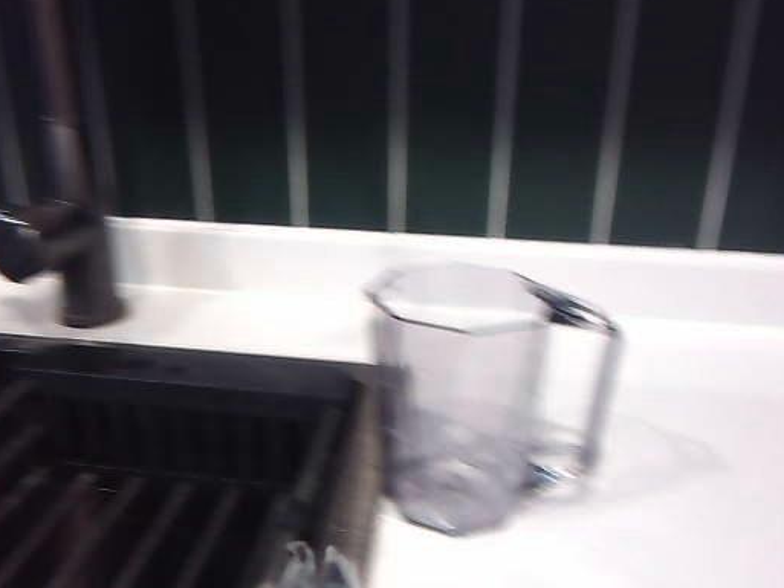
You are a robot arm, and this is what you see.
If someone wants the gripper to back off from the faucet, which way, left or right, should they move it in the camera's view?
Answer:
right
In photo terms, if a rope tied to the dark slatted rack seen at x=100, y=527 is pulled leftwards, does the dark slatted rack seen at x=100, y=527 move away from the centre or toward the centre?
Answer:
away from the centre
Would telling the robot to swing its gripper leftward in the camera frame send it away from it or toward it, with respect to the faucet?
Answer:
toward it
